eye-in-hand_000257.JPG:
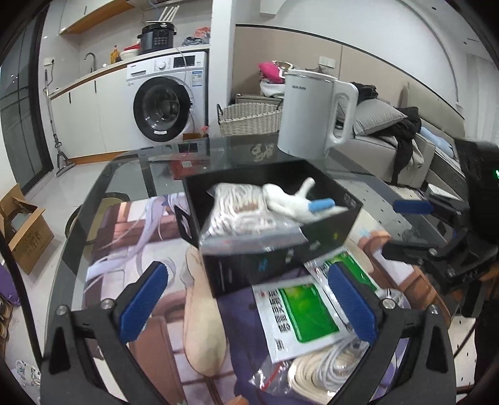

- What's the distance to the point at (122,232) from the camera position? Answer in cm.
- 23.2 centimetres.
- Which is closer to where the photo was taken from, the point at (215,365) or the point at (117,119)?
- The point at (215,365).
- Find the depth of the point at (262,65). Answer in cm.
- 121.7 centimetres.
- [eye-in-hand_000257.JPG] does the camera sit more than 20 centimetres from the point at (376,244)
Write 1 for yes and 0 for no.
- 1
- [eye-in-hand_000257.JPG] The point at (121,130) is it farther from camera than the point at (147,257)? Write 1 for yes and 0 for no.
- 1
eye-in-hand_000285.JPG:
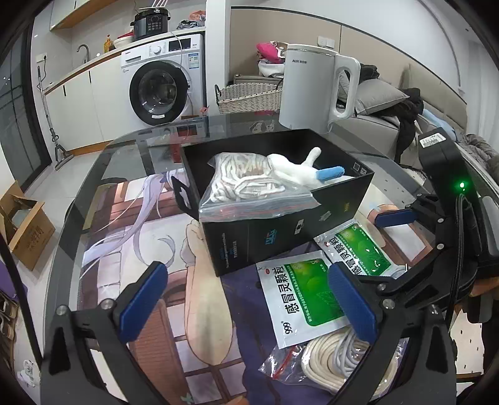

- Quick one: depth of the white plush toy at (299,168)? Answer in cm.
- 20.9 centimetres.
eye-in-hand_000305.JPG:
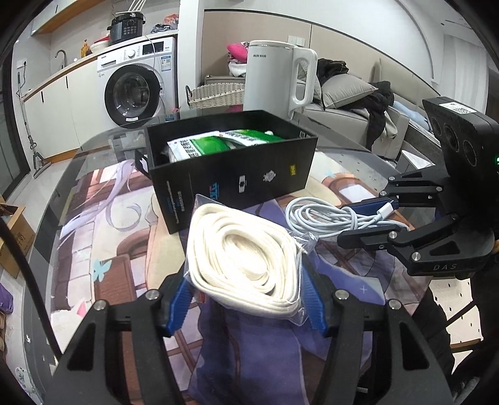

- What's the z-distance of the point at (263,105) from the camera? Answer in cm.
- 45.2 centimetres.
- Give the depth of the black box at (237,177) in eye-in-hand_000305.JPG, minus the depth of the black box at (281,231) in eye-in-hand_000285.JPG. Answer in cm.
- 2.3 centimetres.
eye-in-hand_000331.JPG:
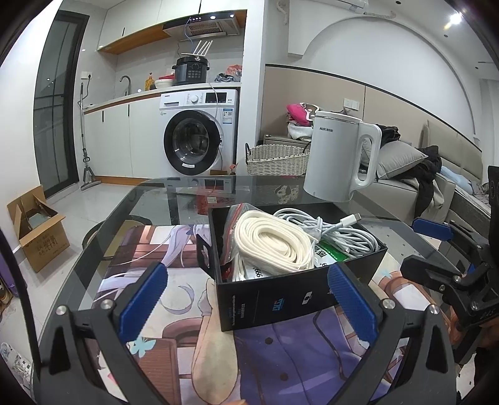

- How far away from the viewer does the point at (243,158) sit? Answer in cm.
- 138.1 centimetres.
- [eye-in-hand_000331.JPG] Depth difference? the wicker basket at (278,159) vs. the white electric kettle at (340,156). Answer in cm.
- 65.6 centimetres.
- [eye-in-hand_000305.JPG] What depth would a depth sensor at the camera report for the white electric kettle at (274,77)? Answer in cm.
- 39.5 centimetres.
